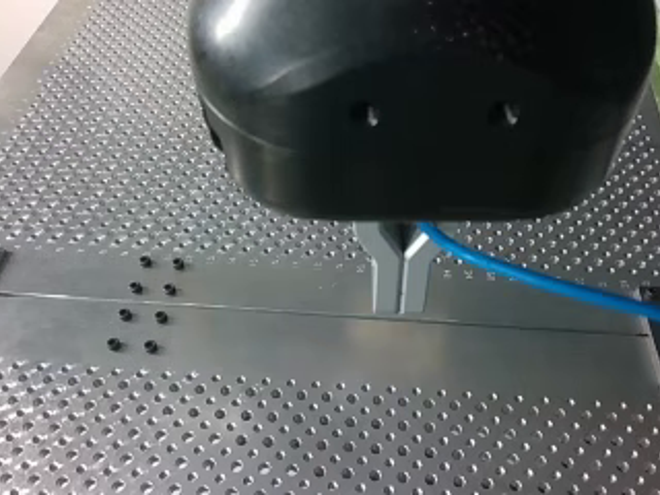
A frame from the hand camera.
From the viewpoint of this photo, the point at (x=322, y=339) is 52 cm away.
By my estimate, the point at (x=504, y=345) is 52 cm from the camera.
The point at (x=219, y=170) has a depth from the camera of 67 cm.
The camera's distance to the point at (x=168, y=77) is greater than its distance to the point at (x=178, y=359) by 27 cm.
